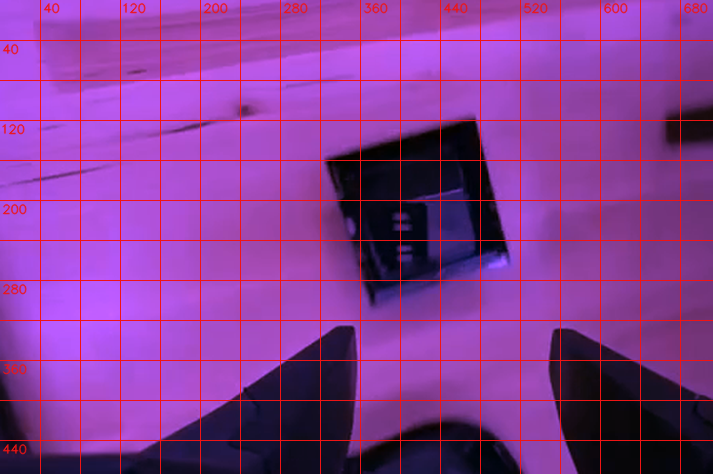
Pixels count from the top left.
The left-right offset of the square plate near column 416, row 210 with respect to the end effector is 0.4 in to the left.
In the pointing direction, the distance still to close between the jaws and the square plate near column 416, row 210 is 4.6 in.
